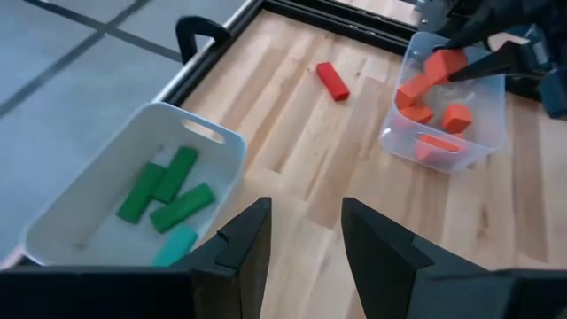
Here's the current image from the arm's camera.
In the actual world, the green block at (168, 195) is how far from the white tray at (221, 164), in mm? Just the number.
76
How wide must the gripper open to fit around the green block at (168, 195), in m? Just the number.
0.027
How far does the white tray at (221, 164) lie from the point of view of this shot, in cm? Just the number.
37.9
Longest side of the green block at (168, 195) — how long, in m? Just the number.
0.080
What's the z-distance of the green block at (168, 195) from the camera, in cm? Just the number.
34.7
